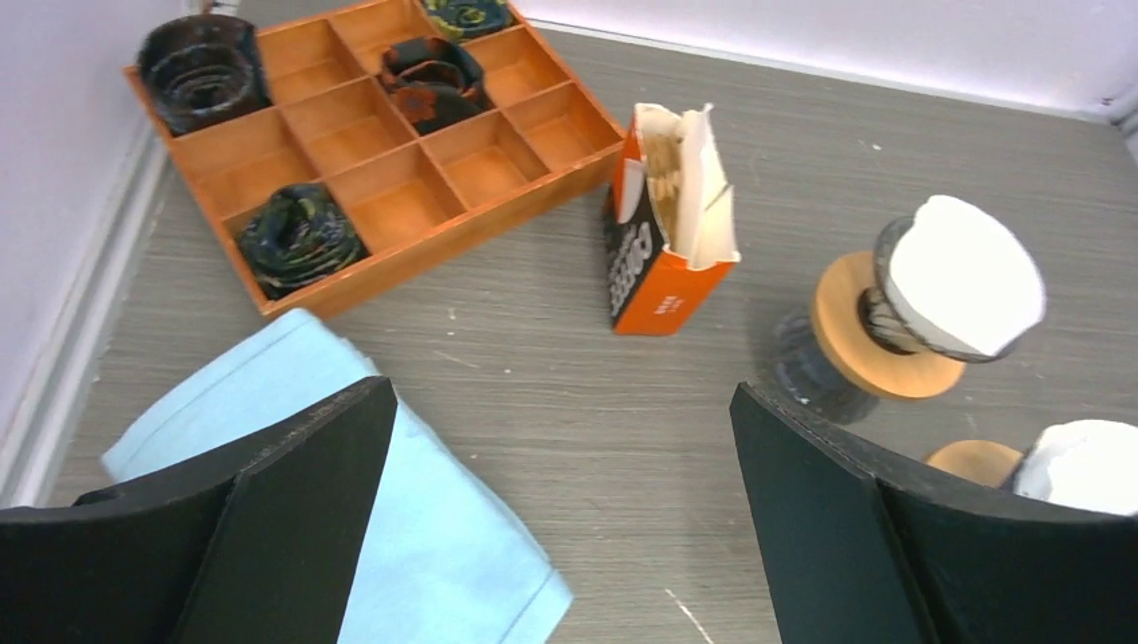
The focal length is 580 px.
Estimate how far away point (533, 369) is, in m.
0.471
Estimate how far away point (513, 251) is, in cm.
51.6
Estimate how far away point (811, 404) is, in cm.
48.0
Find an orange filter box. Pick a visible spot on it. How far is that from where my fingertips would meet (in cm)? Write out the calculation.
Where the fingertips would meet: at (559, 395), depth ≈ 14.9 cm
Orange filter box: at (670, 285), depth ≈ 41.5 cm
Forward = object depth - fingertip depth = 41.5 - 14.9 = 26.6 cm
Right of the fingertips ≈ 7.5 cm
Down from the fingertips ≈ -4.7 cm
Distance = √(forward² + right² + down²) = √(26.6² + 7.5² + (-4.7)²) = 28.0 cm
